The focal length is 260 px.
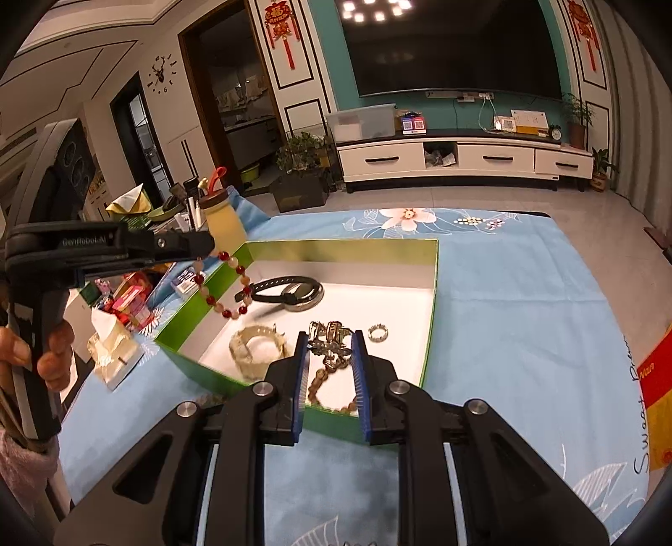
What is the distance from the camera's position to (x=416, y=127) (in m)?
1.49

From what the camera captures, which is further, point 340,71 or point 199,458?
point 340,71

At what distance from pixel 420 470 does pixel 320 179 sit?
184.0cm

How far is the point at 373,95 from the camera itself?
1.58m

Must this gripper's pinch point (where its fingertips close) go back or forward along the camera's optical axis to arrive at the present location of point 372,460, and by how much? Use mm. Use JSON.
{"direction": "forward", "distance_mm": 38}

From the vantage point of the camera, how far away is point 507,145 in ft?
4.21

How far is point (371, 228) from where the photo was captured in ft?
1.53

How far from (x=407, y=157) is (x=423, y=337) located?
63.95 inches

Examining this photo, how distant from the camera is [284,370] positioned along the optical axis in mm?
91

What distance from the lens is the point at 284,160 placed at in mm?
1884

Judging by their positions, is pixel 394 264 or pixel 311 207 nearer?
pixel 394 264

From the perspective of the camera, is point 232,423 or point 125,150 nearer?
point 232,423

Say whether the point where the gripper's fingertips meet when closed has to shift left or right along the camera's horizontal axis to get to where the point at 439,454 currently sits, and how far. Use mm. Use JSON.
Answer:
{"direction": "right", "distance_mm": 26}

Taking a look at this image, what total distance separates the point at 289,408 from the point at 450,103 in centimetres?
212.6

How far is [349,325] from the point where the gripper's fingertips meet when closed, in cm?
16.6

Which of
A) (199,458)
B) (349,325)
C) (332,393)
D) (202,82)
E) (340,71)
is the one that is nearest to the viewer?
(199,458)

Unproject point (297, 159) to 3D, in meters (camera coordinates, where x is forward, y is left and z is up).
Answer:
(1.888, 0.269, 0.897)

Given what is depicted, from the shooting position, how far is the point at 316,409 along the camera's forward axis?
145mm

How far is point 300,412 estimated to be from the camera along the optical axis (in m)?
0.08

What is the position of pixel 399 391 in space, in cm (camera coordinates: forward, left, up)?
(7.6, -2.2, -3.8)

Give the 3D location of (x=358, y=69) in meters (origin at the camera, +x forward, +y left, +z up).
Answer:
(1.458, -0.193, 1.502)

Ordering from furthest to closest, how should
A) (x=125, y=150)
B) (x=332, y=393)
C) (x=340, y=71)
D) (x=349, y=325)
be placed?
1. (x=125, y=150)
2. (x=340, y=71)
3. (x=349, y=325)
4. (x=332, y=393)

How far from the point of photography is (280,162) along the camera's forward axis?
190.3 centimetres

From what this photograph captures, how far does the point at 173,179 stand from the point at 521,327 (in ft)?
11.28

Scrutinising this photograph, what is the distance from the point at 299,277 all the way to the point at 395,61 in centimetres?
189.2

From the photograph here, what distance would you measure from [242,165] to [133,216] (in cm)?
271.2

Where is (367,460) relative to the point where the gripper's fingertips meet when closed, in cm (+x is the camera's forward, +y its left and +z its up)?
(3.8, -2.7, -11.4)
